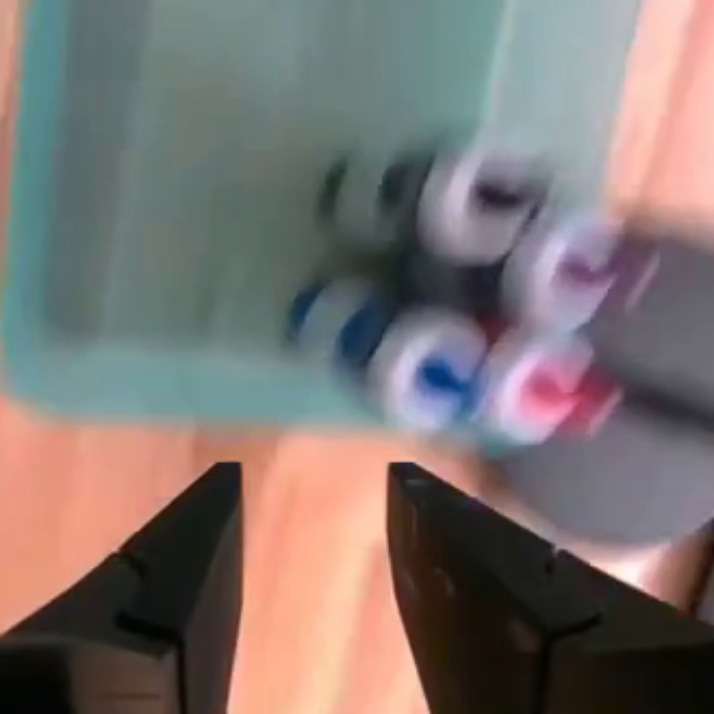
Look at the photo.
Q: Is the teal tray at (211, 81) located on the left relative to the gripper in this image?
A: Yes.
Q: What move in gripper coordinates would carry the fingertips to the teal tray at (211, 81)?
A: 26 mm to the left, then 64 mm up, then 177 mm forward.
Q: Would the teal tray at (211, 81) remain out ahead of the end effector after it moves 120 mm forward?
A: Yes.
